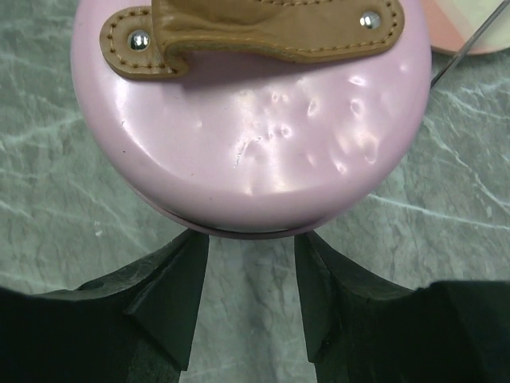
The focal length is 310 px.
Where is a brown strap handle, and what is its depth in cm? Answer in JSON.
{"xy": [296, 31], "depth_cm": 8.0}
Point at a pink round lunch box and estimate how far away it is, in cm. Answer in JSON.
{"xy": [252, 147], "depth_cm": 7.7}
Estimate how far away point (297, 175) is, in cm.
7.7
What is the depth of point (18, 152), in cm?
23.2
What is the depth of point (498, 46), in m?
0.27
